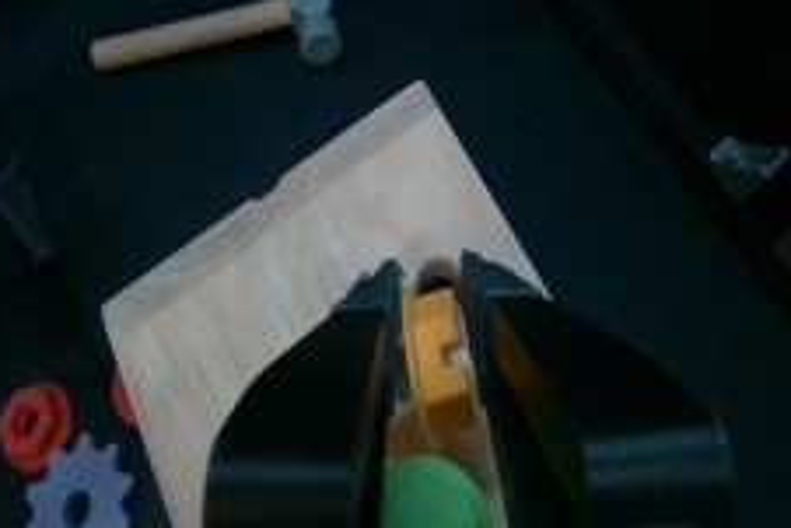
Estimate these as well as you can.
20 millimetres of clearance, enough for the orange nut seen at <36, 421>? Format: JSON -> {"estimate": false}
